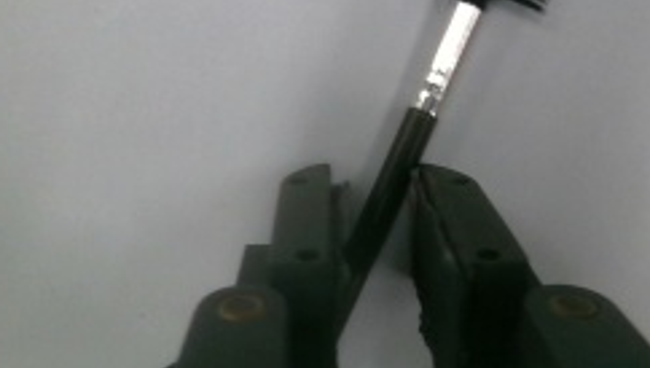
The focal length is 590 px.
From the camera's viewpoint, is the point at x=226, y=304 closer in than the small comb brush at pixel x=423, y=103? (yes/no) Yes
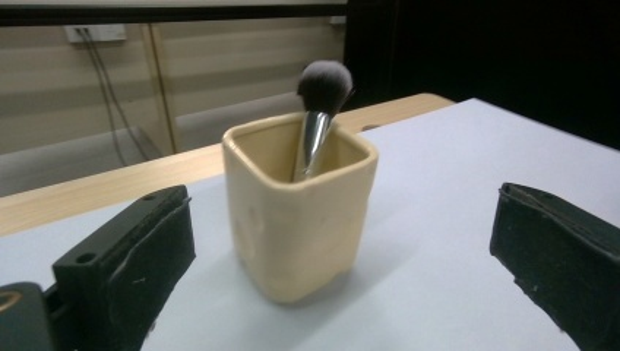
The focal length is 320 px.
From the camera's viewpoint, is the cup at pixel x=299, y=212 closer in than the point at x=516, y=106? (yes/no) Yes
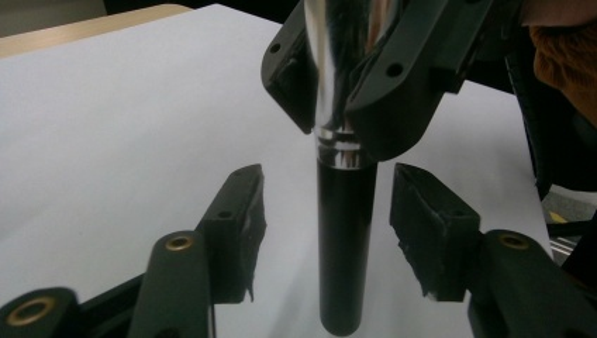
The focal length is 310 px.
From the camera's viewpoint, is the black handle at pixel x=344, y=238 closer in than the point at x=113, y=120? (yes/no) Yes
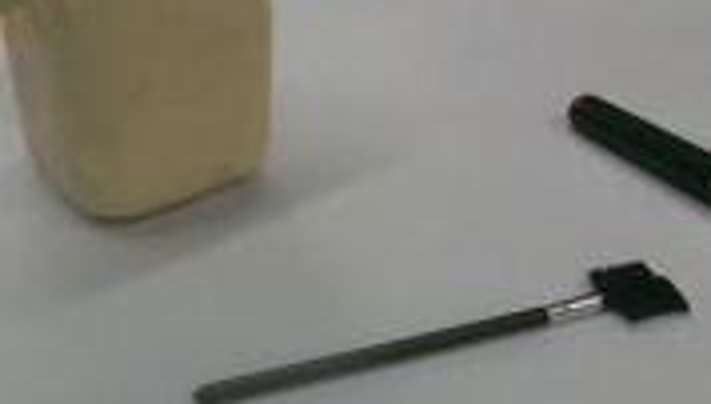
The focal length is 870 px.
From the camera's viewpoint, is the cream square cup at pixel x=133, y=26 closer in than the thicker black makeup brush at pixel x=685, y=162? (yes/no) Yes
